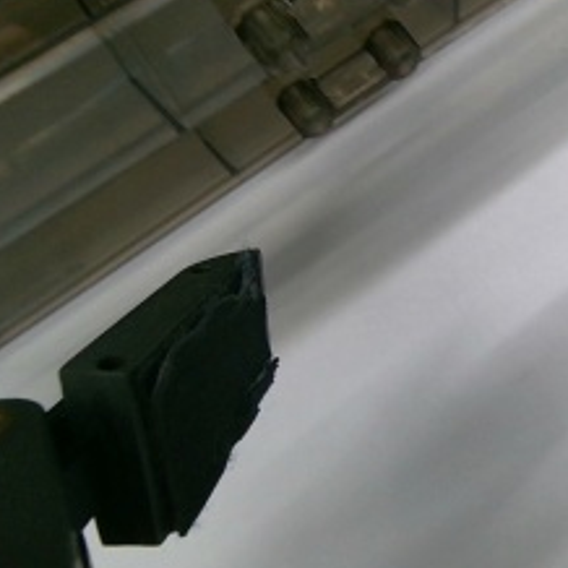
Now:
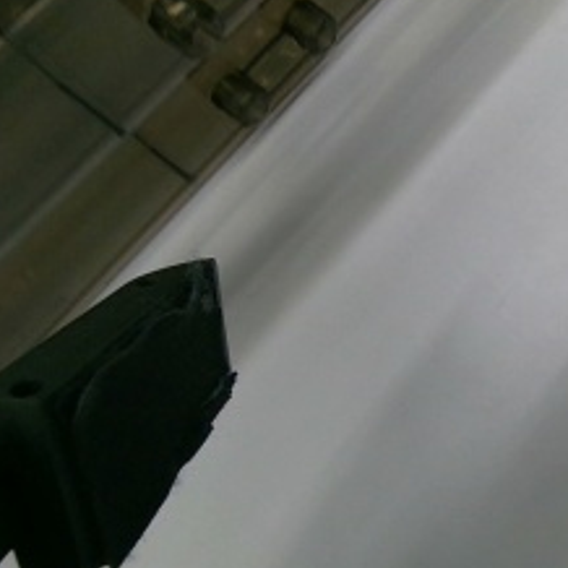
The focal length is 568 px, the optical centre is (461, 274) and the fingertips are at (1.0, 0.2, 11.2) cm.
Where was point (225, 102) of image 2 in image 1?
[289, 108]
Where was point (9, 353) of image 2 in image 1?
[13, 308]
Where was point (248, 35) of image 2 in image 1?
[331, 49]
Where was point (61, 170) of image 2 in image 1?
[110, 153]
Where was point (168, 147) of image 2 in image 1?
[220, 141]
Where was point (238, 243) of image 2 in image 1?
[276, 238]
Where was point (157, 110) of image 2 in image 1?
[221, 111]
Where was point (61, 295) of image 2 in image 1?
[79, 263]
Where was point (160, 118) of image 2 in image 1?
[221, 117]
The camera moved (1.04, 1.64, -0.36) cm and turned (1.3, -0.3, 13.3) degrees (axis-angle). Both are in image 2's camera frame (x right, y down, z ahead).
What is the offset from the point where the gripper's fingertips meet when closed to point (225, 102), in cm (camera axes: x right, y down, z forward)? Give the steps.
Match in image 1: (289, 108)
Lens distortion: small
With the camera's turn undone = (289, 108) rotated by (-1.3, 0.3, -13.3) degrees = (261, 165)
Parallax in y = 165 - 102 = 63 px
Pixels from centre = 165 - 274 = -109 px
Depth = (focal length * move down - pixels from centre * move ahead) / parallax = (568 * 1.64 - (-109) * (-0.36)) / 63 = (931.52 - 39.24) / 63 = 892.28 / 63 = 14.2 cm
Right of the camera = (x - centre x) * depth / focal length = (225 - 461) * 14.2 / 568 = -5.9 cm
Down from the camera = (y - centre y) * depth / focal length = (102 - 274) * 14.2 / 568 = -4.3 cm
Offset = (right, down, depth) - fingertips = (-5.9, -4.3, 14.2) - (1.0, 0.2, 11.2) = (-6.9, -4.5, 3.0) cm
Would closing now pinch that exact spot? no
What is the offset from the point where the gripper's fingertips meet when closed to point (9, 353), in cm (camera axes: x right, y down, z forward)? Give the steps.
Match in image 1: (13, 308)
Lens distortion: small
With the camera's turn undone = (13, 308) rotated by (-1.3, 0.3, -13.3) degrees = (37, 423)
Parallax in y = 423 - 353 = 70 px
Pixels from centre = 423 - 274 = 149 px
Depth = (focal length * move down - pixels from centre * move ahead) / parallax = (568 * 1.64 - 149 * (-0.36)) / 70 = (931.52 - (-53.64)) / 70 = 985.16 / 70 = 14.1 cm
Right of the camera ≈ -11.4 cm
Down from the camera ≈ 2.0 cm
Offset = (right, down, depth) - fingertips = (-11.4, 2.0, 14.1) - (1.0, 0.2, 11.2) = (-12.4, 1.8, 2.9) cm
Would closing now pinch that exact spot? no
